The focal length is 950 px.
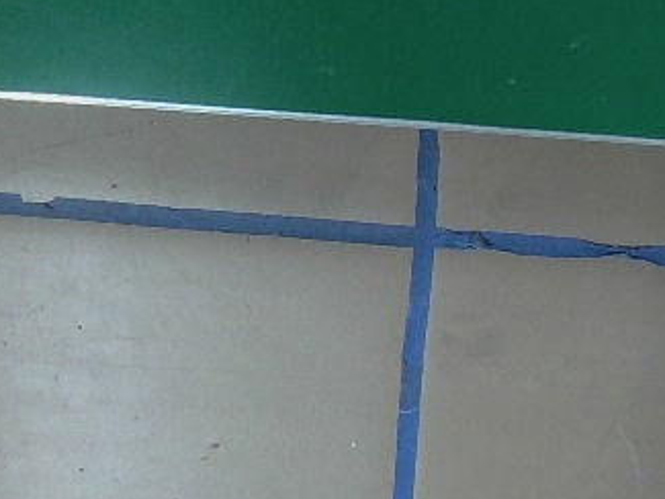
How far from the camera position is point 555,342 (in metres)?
0.447

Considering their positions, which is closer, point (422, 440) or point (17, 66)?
point (17, 66)

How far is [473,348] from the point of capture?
0.452 meters

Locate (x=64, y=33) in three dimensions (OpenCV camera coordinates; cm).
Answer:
(-10.3, -8.3, 39.4)

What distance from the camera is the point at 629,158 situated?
0.438 m

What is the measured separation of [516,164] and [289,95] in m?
0.121

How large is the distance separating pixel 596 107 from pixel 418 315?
0.451 feet

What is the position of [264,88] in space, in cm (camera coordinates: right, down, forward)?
(-2.6, -6.2, 38.4)

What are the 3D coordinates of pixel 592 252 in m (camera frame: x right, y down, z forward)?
(0.123, 0.001, 0.442)

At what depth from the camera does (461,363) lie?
0.453 m

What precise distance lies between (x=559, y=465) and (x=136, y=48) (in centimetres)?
26.7

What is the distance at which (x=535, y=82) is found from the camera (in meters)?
0.371

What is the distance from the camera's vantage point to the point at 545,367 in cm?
44.9

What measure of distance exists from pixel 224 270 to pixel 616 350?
192 mm

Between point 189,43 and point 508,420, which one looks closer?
point 189,43

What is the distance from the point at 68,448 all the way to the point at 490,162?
0.814 feet

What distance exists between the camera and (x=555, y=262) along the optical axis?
445 millimetres

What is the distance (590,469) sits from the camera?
0.449 meters

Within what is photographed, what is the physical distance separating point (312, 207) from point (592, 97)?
14.7 centimetres

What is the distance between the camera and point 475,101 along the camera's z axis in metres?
0.374
